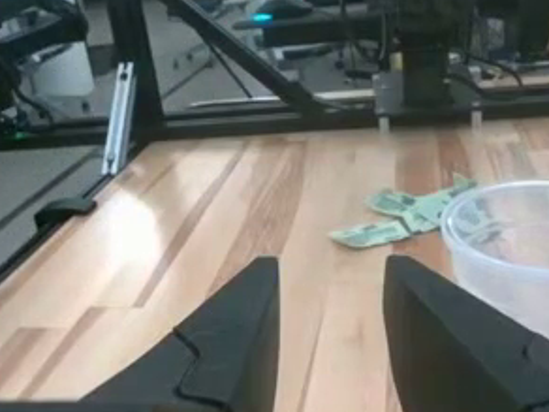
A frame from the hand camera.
**Question:** Depth reading at the surface at (115, 91)?
**Answer:** Estimated at 750 mm.

**Question:** am i right that the surface at (14, 362) is further from camera than the surface at (303, 27)
**Answer:** no

**Question:** Is the surface at (17, 332) nearer the camera than the surface at (454, 254), or is it the reverse?
**Answer:** Going with the surface at (454, 254).

**Question:** Depth of the surface at (512, 8) from the viewer?
**Answer:** Approximately 532 mm.

**Question:** What's the camera's distance to the surface at (237, 55)?
**Answer:** 750 mm or so.

